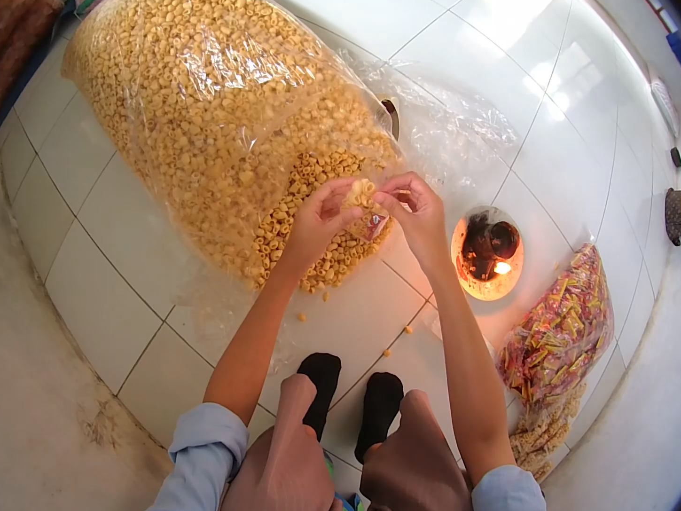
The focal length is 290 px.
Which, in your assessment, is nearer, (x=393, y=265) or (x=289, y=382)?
(x=289, y=382)

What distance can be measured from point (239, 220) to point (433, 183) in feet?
1.169

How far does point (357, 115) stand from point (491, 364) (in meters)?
0.440

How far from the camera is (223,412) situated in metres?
0.249

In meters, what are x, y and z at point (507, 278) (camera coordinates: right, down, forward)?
(0.376, 0.047, 0.567)

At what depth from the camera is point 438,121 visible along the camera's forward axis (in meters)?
0.527

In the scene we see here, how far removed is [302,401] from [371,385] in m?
0.285

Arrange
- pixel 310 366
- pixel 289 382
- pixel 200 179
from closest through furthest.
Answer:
pixel 289 382, pixel 200 179, pixel 310 366

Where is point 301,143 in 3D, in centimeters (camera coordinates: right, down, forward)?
(-6.3, -19.1, 46.2)

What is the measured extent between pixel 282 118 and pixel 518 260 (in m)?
0.568

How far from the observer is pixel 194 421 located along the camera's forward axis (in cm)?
23.0

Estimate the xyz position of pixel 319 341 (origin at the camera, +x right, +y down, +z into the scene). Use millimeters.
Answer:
(-40, 170, 556)

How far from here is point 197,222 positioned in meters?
0.441

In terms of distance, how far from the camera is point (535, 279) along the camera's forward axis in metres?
0.611

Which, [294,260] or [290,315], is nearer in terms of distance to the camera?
[294,260]

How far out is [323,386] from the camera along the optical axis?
0.521 m

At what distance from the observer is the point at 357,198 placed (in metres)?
0.326

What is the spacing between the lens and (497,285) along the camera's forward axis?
0.567 m

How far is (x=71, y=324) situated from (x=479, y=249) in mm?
1056

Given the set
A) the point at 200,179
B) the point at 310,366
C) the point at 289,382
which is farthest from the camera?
the point at 310,366

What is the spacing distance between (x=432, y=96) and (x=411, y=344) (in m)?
0.566

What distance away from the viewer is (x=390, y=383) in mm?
549
